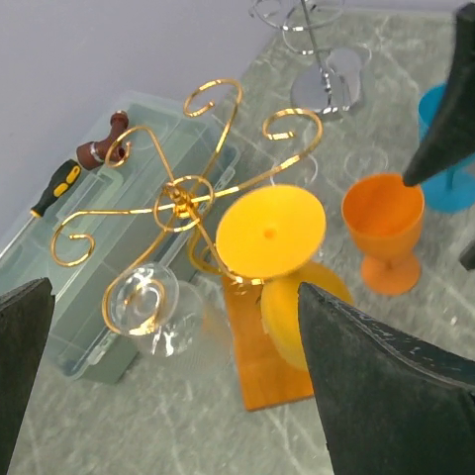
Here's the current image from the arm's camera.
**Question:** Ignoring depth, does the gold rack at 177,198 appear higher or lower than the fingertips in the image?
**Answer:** higher

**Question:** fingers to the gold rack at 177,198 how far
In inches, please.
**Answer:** 8.7 inches

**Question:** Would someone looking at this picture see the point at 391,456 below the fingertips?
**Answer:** yes

